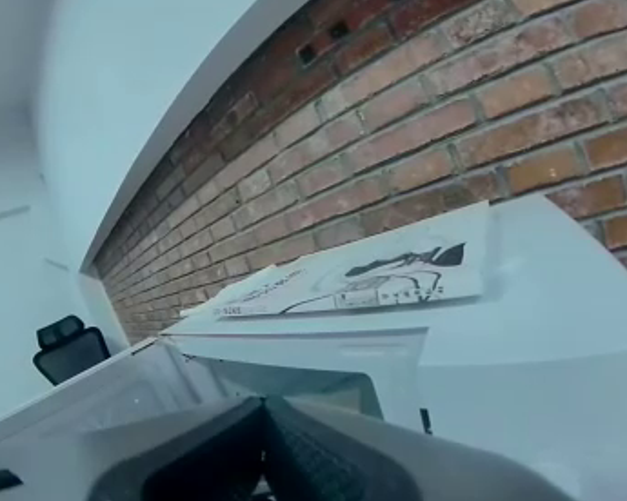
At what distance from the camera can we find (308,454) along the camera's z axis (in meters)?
0.07

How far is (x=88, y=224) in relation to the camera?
3.826 ft

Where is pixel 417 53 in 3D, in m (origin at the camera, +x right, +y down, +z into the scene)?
(0.172, -0.312, 0.385)

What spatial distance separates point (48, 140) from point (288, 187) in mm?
2029

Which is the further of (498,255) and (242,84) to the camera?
(242,84)

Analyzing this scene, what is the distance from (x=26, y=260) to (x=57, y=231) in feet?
1.21

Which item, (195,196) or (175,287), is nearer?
(195,196)

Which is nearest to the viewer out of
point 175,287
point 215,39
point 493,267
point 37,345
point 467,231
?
point 493,267

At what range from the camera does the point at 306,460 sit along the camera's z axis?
75mm

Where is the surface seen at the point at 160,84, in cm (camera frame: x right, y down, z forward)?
(-33.5, -38.8, 51.9)

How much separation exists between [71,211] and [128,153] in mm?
1161

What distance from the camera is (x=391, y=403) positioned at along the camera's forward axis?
0.500 feet

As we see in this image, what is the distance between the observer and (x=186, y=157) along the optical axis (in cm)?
76.2

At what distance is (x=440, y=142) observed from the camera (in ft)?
1.36

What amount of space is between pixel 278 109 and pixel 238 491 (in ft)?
2.01

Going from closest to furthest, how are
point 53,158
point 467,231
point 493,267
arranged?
point 493,267 < point 467,231 < point 53,158

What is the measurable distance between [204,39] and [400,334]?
57.2 centimetres

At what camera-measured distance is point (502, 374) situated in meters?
0.08

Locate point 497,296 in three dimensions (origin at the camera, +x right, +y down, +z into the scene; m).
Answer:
(0.084, 0.020, 0.116)

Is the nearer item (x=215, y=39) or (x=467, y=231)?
(x=467, y=231)

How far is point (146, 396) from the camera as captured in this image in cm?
28.8

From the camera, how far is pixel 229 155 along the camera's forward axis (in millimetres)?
665

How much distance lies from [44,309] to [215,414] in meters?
2.65
